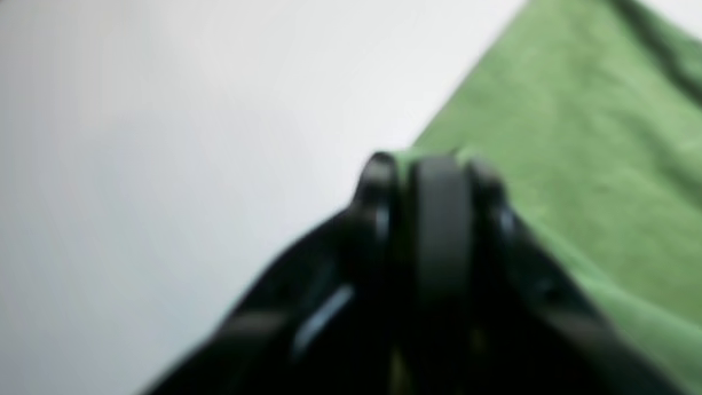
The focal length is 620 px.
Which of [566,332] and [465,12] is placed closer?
[566,332]

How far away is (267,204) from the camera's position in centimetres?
30.4

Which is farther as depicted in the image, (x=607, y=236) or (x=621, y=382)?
(x=607, y=236)

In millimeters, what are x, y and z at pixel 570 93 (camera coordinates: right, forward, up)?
(127, 351, 60)

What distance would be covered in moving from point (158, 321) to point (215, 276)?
30 mm

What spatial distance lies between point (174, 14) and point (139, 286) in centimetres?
15.3

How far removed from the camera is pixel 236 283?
285 mm

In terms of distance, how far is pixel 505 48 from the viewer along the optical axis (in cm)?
36.2

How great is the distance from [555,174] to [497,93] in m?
0.06

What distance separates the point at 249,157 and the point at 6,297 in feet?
0.39

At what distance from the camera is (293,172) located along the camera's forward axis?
12.32 inches

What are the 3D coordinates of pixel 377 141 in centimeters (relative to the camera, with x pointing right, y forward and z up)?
(1.5, 32.5, 2.9)

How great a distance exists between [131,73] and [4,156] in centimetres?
7.0

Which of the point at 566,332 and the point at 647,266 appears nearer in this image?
the point at 566,332

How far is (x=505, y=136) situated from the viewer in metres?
0.33

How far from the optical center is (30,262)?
282 millimetres

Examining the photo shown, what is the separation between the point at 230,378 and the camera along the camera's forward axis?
2.76 inches

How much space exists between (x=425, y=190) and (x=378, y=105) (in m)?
0.24

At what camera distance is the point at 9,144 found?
12.06 inches

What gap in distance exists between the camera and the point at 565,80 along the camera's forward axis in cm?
35.5

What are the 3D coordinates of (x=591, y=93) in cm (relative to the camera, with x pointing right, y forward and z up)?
(14.0, 35.2, 6.0)
